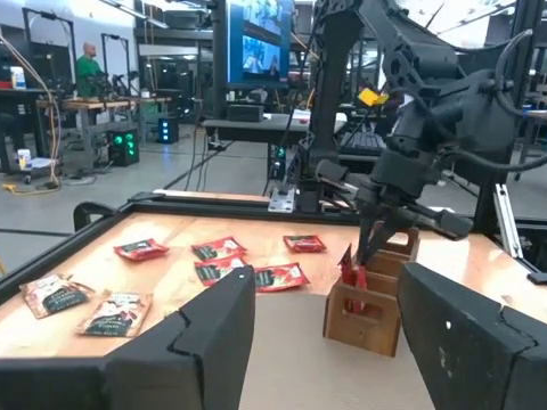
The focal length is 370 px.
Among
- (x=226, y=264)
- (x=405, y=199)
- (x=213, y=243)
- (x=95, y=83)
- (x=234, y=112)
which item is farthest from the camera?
(x=95, y=83)

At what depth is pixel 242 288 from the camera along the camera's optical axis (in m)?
0.087

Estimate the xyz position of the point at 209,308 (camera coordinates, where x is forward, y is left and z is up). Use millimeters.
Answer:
(76, 13, -21)

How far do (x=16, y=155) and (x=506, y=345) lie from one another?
4873mm

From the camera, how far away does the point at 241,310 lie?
8.5 centimetres

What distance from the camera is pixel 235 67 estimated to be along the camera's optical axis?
1.230 m

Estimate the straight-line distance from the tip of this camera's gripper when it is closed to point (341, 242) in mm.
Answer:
571

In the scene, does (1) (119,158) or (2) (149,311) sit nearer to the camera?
(2) (149,311)

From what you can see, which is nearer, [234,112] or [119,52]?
[234,112]

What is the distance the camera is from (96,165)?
15.315 ft

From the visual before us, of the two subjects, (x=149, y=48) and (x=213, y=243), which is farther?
(x=149, y=48)

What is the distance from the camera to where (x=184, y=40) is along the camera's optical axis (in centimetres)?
491.1

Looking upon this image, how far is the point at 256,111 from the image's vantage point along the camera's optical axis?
1.277m

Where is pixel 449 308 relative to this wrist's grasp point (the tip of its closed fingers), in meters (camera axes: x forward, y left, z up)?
(-0.035, -0.022, -0.001)

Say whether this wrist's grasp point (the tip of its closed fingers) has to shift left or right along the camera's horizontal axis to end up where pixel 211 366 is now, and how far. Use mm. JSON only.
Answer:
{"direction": "left", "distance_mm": 26}

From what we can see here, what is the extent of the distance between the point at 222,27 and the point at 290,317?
0.997 m

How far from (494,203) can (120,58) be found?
5160mm

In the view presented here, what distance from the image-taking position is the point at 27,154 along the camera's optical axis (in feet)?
13.161

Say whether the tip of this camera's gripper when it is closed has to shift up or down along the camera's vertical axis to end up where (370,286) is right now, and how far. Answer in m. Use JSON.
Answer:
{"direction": "down", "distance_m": 0.076}

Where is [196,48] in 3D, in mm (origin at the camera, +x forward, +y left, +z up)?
(4925, 1011, 2069)

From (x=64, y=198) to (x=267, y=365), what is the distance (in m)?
3.771

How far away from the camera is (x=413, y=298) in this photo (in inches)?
3.59

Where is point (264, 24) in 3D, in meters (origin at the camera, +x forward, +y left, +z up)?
(1.379, 0.031, 0.673)

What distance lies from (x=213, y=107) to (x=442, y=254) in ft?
2.992

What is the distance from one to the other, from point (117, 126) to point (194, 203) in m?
4.311

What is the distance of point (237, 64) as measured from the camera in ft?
4.051

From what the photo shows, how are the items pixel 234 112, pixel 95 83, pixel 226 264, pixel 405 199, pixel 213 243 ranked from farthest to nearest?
pixel 95 83 > pixel 234 112 > pixel 213 243 > pixel 226 264 > pixel 405 199
